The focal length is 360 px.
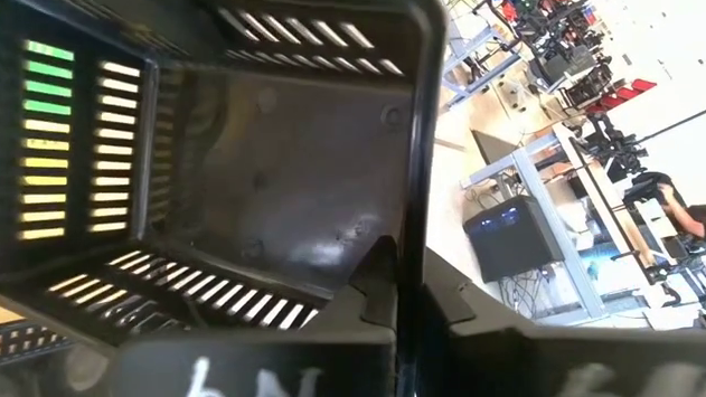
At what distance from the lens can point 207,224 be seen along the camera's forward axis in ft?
0.711

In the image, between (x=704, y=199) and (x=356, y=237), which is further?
(x=704, y=199)

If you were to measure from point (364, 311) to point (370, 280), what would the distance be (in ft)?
0.044

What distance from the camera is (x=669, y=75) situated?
11.704 feet

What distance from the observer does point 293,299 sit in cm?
19.4

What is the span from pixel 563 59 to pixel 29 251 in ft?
15.166

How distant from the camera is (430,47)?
7.6cm

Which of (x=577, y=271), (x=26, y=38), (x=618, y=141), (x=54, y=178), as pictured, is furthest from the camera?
(x=618, y=141)

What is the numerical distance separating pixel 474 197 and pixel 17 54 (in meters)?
3.080

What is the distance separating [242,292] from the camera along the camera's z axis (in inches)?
7.76

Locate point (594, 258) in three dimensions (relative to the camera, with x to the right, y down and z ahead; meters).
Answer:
(1.550, 0.388, 2.325)

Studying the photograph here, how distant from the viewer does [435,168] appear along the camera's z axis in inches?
109.36

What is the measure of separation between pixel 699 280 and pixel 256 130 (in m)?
3.086

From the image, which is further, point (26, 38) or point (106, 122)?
point (106, 122)

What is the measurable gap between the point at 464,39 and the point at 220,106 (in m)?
2.953

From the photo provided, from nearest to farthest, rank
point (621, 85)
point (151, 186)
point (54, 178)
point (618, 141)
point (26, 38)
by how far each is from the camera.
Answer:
point (26, 38), point (54, 178), point (151, 186), point (618, 141), point (621, 85)

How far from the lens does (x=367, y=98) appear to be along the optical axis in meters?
0.174

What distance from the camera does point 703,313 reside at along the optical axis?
2.306 m

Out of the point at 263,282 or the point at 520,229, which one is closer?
the point at 263,282

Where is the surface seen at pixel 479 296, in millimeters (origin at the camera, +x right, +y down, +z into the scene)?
(24, 19, 70)

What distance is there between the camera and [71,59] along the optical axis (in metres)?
0.176

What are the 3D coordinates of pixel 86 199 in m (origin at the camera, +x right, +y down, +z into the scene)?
(-0.149, 0.001, 0.199)

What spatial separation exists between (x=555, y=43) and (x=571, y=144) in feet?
4.716
